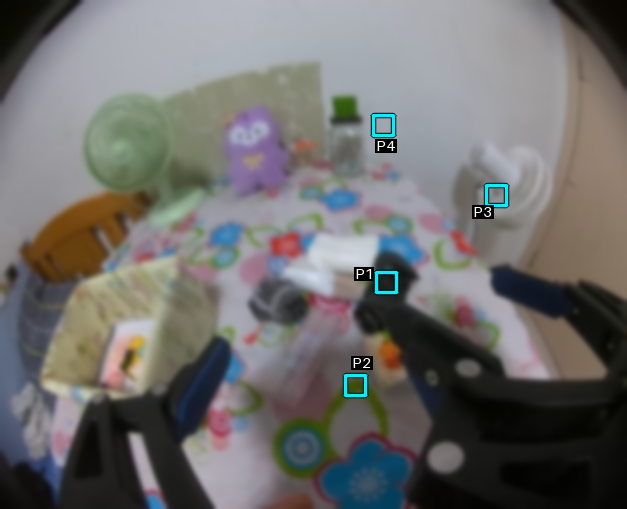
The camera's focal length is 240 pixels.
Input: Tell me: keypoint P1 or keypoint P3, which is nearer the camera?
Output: Keypoint P1
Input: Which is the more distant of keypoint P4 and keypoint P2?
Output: Keypoint P4
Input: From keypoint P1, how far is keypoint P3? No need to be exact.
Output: 0.60 m
